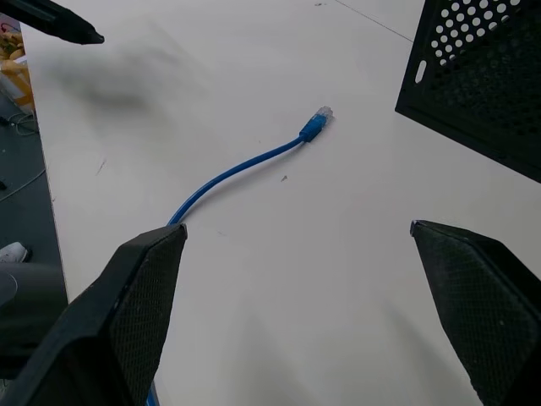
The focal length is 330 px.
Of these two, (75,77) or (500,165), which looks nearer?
(500,165)

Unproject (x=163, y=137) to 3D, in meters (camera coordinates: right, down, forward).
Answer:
(-0.087, -0.056, 0.283)

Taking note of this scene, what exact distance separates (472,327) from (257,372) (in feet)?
0.365

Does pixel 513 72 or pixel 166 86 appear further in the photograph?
pixel 166 86

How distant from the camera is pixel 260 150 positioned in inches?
10.29

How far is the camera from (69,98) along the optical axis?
331mm

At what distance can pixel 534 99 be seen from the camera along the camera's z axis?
213 mm

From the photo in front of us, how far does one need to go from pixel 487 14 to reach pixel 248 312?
0.231 metres

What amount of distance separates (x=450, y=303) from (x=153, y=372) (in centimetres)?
7.3

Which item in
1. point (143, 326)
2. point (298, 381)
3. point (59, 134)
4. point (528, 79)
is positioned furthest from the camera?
point (59, 134)

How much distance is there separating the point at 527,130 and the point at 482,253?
21.1 centimetres

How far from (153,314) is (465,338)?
7.1cm

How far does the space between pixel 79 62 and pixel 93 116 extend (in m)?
0.108

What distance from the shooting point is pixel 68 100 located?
329 mm

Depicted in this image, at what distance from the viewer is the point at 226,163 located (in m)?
0.255

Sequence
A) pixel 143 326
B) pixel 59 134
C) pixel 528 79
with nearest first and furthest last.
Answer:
pixel 143 326, pixel 528 79, pixel 59 134

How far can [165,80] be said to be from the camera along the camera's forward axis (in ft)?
1.098

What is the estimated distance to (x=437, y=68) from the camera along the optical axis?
0.248 meters

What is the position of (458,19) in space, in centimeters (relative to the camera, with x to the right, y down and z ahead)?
(12.7, -12.0, 21.7)

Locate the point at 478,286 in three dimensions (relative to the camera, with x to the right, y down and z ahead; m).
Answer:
(0.046, 0.018, 0.072)

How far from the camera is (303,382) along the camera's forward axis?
153mm

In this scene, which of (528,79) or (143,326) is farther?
(528,79)

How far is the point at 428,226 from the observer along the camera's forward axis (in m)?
0.095
